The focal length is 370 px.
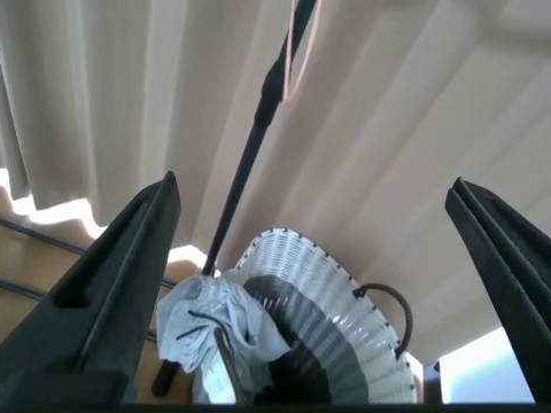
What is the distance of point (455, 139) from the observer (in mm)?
719

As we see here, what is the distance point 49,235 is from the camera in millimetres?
1050

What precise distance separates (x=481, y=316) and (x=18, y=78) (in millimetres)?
1240

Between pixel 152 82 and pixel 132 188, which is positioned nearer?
pixel 152 82

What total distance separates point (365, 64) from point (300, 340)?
25.66 inches

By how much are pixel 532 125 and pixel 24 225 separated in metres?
1.23

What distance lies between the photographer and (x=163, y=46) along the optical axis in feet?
2.28

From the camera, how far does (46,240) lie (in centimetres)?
104.0

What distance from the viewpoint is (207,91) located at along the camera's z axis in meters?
0.75

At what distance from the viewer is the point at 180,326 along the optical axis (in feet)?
1.92

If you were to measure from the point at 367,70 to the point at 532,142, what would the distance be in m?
0.35

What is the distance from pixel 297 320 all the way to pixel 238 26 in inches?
25.73

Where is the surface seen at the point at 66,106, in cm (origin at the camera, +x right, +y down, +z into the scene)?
(-45.3, -21.8, 82.7)

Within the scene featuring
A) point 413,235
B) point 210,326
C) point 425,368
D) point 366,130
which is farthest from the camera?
point 425,368

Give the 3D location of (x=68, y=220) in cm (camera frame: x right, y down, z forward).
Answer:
(-58.8, 4.1, 108.8)

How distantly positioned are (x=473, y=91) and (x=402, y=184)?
0.809 feet

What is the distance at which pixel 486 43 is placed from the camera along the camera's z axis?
23.03 inches

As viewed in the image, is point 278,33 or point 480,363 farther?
point 480,363

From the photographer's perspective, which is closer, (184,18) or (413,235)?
(184,18)

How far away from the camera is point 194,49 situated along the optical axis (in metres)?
0.69

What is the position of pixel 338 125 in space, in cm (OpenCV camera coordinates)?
(12.5, -16.0, 74.2)

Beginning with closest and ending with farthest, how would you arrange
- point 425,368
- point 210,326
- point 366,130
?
point 210,326 < point 366,130 < point 425,368

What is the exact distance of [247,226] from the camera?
104.5cm
